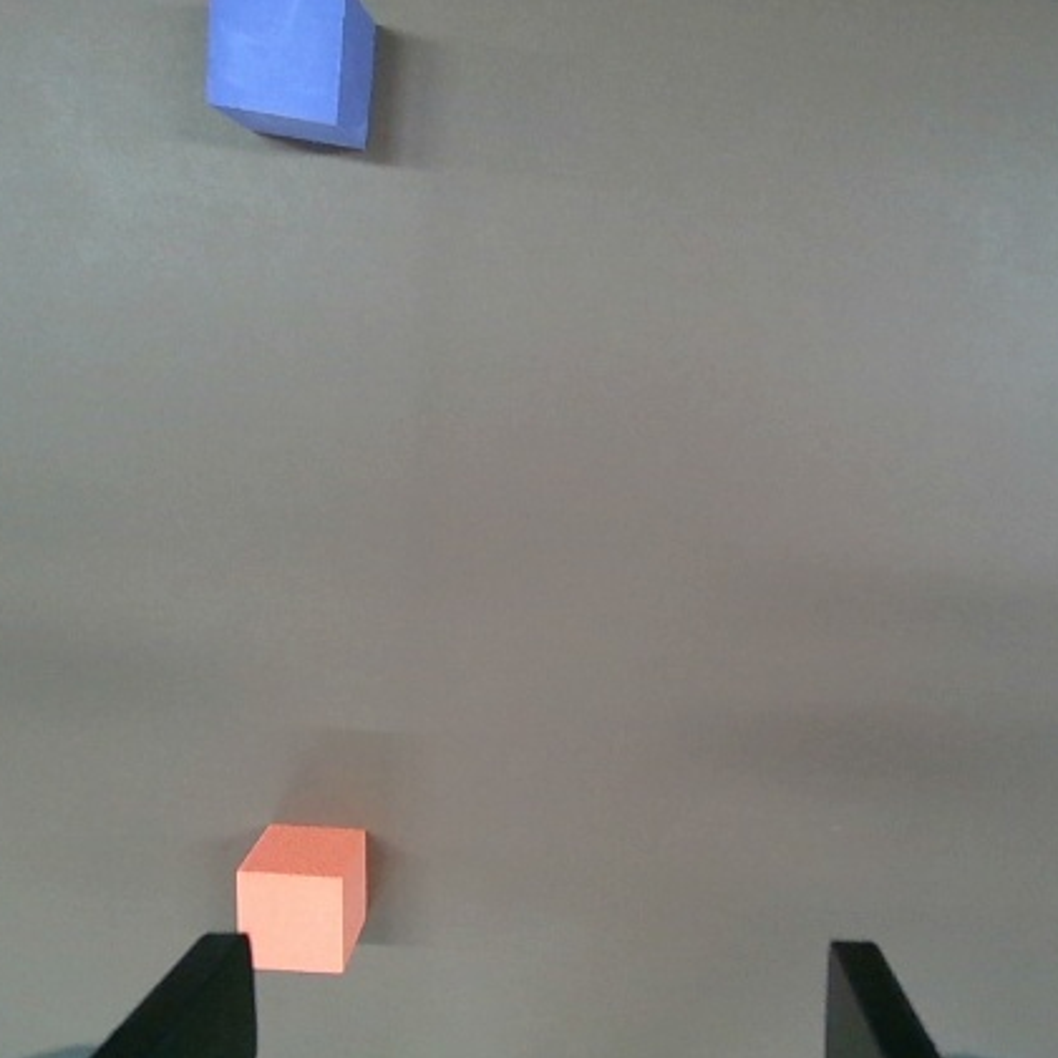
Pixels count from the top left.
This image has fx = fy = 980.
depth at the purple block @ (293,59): 44.0 cm.
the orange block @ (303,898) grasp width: 7.4 cm.
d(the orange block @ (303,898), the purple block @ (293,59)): 43.1 cm.
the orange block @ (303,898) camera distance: 55.2 cm.
